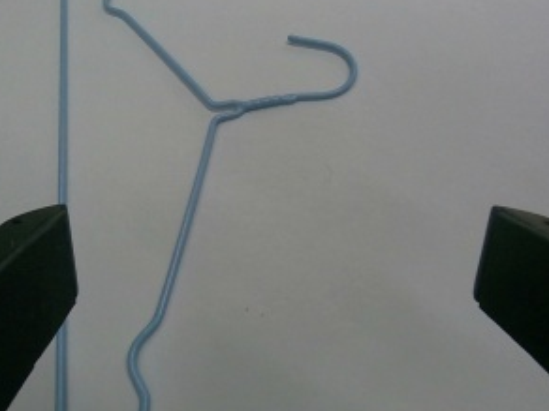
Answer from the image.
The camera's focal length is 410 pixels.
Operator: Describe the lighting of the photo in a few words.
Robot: dim and soft
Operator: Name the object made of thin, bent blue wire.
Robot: a clothes hanger
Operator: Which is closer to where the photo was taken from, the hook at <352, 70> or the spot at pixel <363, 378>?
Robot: Comparing how far the hook at <352, 70> and the spot at pixel <363, 378> are from the camera, the nearer is the spot at pixel <363, 378>.
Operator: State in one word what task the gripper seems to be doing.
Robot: grasping
